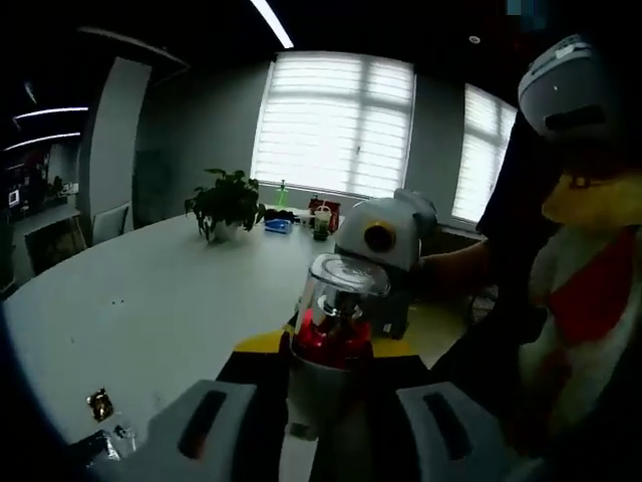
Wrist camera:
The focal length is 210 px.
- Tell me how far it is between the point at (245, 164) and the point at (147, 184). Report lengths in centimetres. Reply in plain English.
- The distance from the point at (245, 164) to the point at (147, 184) is 193.1 cm.
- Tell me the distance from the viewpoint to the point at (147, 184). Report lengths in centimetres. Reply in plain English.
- The distance between the lens and the point at (147, 184) is 246.7 cm.
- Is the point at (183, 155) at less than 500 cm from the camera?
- yes
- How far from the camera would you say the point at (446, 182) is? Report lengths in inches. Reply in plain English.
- Measured from the camera, the point at (446, 182) is 82.6 in away.
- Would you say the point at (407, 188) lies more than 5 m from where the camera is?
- no
